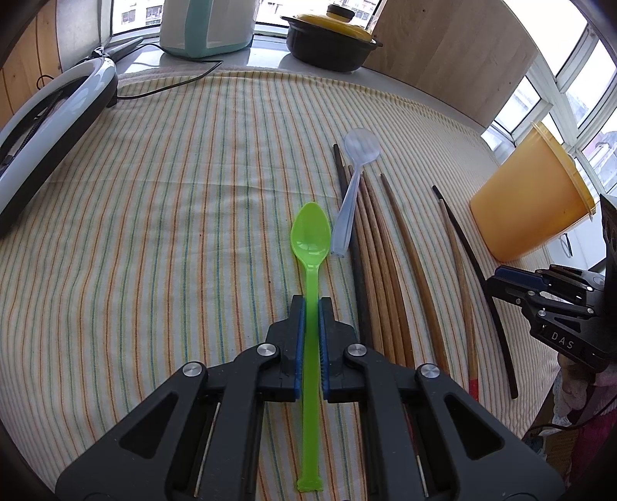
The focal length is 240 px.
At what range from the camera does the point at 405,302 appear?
0.481 ft

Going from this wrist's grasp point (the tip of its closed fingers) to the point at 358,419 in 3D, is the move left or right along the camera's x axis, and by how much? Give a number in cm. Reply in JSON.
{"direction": "right", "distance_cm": 2.7}

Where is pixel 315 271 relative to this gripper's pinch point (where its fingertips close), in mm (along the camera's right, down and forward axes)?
(4, -20, 1)

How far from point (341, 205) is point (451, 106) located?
0.646 m

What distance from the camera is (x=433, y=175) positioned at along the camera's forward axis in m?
0.239

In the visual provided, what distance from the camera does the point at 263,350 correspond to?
0.077 meters

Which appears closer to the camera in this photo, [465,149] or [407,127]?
[407,127]

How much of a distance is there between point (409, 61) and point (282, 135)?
1.548ft

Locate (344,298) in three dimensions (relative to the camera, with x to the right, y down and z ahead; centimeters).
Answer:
(2.1, 3.2, 13.6)

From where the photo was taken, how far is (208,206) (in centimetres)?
13.6

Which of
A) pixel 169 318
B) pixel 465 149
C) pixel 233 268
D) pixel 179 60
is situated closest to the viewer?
pixel 169 318

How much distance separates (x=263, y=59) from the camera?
11.41 inches

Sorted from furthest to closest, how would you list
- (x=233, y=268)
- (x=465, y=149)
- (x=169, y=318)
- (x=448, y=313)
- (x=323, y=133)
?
(x=465, y=149) → (x=323, y=133) → (x=448, y=313) → (x=233, y=268) → (x=169, y=318)

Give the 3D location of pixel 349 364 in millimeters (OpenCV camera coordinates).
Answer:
(14, 41, 73)

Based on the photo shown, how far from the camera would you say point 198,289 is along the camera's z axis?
0.368 ft

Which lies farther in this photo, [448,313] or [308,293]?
[448,313]

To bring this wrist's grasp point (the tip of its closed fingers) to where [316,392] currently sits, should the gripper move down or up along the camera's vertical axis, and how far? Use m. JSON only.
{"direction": "down", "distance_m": 0.037}

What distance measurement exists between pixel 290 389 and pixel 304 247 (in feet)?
0.278

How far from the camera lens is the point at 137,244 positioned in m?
0.111

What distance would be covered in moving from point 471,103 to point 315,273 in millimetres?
762

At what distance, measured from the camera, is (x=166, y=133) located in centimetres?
15.4

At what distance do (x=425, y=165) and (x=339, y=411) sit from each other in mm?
259

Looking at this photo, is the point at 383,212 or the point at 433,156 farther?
the point at 433,156

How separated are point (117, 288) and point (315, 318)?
0.109 metres

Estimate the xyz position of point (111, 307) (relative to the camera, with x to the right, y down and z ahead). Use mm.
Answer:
(-104, 34, 89)

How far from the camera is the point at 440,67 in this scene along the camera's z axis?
0.408m

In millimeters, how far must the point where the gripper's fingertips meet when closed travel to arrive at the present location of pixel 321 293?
10
